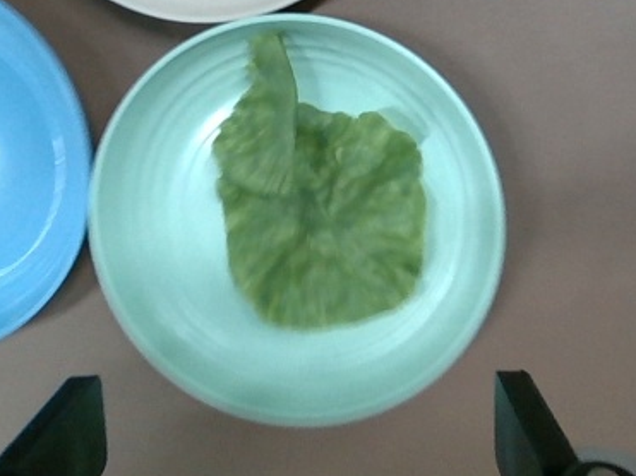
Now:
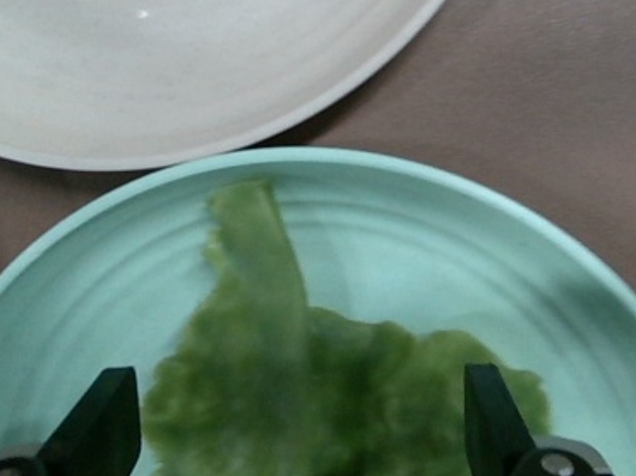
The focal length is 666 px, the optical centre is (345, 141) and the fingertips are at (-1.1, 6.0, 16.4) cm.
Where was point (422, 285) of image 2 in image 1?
[359, 92]
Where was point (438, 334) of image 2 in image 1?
[363, 115]
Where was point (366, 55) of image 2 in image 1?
out of view
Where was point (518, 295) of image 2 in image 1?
[408, 99]
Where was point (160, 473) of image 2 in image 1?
[221, 179]
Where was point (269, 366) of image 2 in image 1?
[277, 130]
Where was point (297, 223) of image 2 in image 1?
[294, 57]
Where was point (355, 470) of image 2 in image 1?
[318, 185]
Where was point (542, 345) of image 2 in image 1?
[419, 125]
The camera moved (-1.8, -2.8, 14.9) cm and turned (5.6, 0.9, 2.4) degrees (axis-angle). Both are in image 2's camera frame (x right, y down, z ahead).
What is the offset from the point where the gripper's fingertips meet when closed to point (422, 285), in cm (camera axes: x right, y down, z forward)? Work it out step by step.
Same point in image 1: (359, 92)
Lens distortion: small
Without the rotation = (359, 92) rotated by (-5.6, -0.9, -2.4) degrees = (348, 157)
Disparity in y = 157 - 285 = -128 px
Pixels from centre = 157 - 141 = 16 px
Depth = (focal length × move down - pixels from centre × move ahead) / disparity = (666 × (-2.8) - 16 × 14.9) / (-128) = (-1864.8 - 238.4) / (-128) = -2103.2 / (-128) = 16.4 cm
Right of the camera = (x - centre x) × depth / focal length = (422 - 345) × 16.4 / 666 = 1.9 cm
Down from the camera = (y - centre y) × depth / focal length = (285 - 141) × 16.4 / 666 = 3.5 cm
From the fingertips = (right, down, depth) - fingertips = (1.9, 3.5, 16.4) - (-1.1, 6.0, 16.4) = (3.0, -2.5, 0.0) cm
Between the fingers? no
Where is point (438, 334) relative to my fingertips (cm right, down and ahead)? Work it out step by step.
Same point in image 1: (363, 115)
Lens distortion: small
Without the rotation = (363, 115) rotated by (-5.6, -0.9, -2.4) degrees = (353, 180)
Disparity in y = 180 - 334 = -154 px
Pixels from centre = 180 - 141 = 39 px
Depth = (focal length × move down - pixels from centre × move ahead) / disparity = (666 × (-2.8) - 39 × 14.9) / (-154) = (-1864.8 - 581.1) / (-154) = -2445.9 / (-154) = 15.9 cm
Right of the camera = (x - centre x) × depth / focal length = (438 - 345) × 15.9 / 666 = 2.2 cm
Down from the camera = (y - centre y) × depth / focal length = (334 - 141) × 15.9 / 666 = 4.6 cm
From the fingertips = (right, down, depth) - fingertips = (2.2, 4.6, 15.9) - (-1.1, 6.0, 16.4) = (3.3, -1.4, -0.5) cm
Between the fingers? maybe
